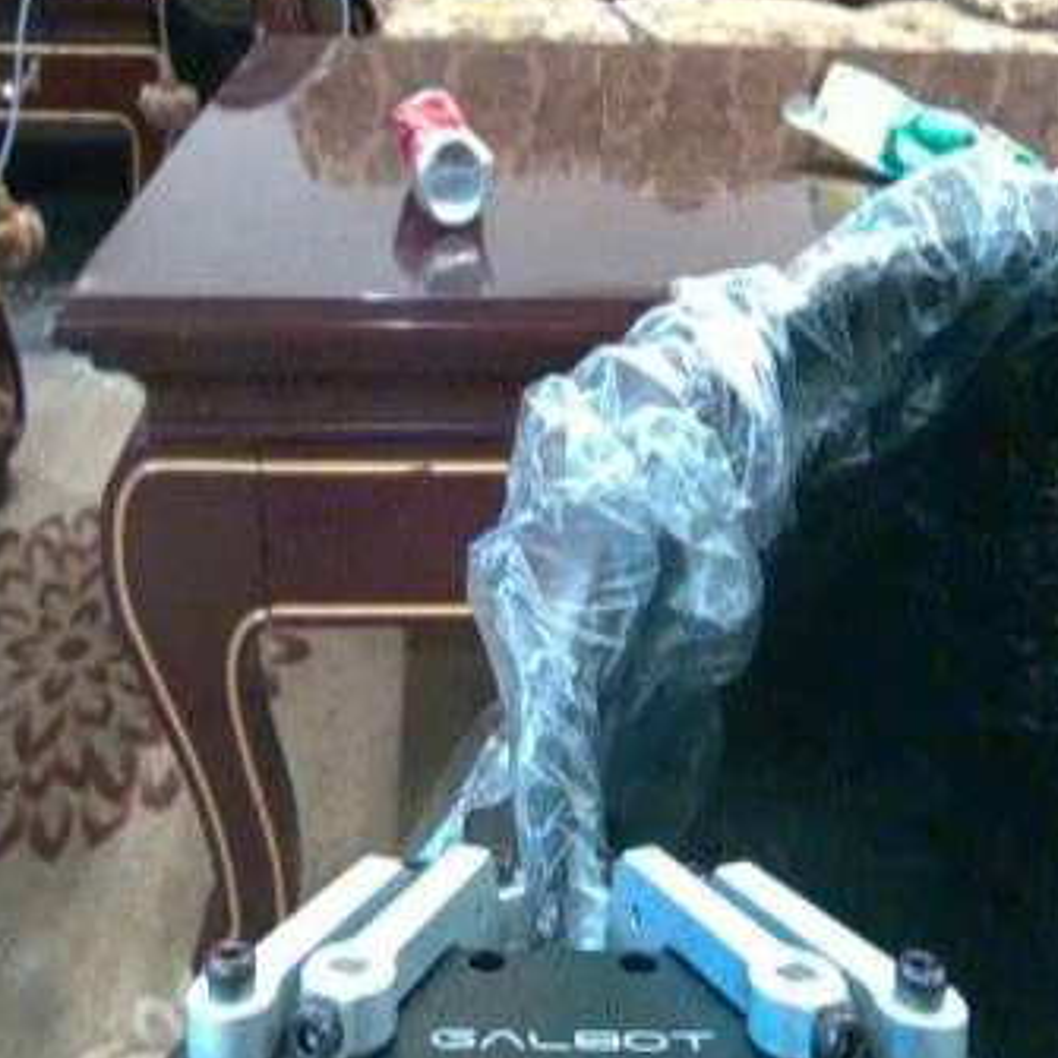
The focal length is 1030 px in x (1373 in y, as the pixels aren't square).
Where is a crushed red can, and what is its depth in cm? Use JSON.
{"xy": [450, 165], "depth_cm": 76.2}
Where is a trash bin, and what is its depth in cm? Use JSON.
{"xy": [996, 570], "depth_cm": 25.5}
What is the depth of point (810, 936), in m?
0.134
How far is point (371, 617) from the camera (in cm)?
79.7
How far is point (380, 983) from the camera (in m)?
0.124
